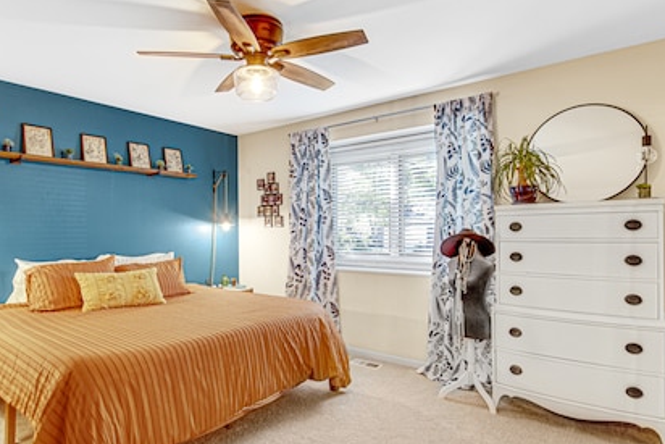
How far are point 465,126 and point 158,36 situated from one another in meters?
2.37

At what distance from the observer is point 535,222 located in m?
2.94

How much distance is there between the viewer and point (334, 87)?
3.69 metres

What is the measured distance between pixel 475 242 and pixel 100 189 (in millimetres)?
3298

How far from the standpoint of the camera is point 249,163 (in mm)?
5237

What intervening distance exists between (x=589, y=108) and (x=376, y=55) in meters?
1.51

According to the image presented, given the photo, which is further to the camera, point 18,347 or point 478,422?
point 478,422

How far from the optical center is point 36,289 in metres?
2.97

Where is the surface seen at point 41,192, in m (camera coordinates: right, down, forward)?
(-2.48, -0.24, 3.53)

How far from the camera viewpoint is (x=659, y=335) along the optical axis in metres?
2.57

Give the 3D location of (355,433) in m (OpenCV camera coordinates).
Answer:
(0.13, 1.30, 2.69)

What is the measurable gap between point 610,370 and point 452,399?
1051 mm

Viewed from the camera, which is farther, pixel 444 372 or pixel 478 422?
pixel 444 372

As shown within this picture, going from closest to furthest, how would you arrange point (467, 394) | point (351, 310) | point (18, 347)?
point (18, 347) < point (467, 394) < point (351, 310)

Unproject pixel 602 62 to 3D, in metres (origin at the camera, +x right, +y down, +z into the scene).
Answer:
(1.81, -1.08, 3.20)

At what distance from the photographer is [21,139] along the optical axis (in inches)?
135

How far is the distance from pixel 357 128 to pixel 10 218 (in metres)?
3.16

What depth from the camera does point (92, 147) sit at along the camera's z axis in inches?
152

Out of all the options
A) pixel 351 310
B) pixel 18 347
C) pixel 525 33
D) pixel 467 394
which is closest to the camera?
pixel 18 347

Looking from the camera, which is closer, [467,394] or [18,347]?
[18,347]

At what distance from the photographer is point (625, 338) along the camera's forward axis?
8.65 feet

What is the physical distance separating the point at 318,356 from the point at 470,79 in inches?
96.5

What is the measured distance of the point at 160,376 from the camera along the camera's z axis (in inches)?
83.0
